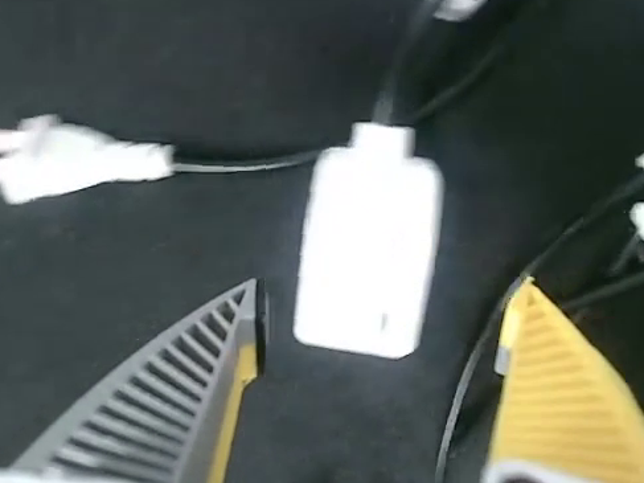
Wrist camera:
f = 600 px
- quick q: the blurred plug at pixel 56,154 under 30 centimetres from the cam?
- Yes.
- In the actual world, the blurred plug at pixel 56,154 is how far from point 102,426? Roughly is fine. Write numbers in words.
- Nine centimetres.
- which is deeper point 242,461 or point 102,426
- Point 242,461.
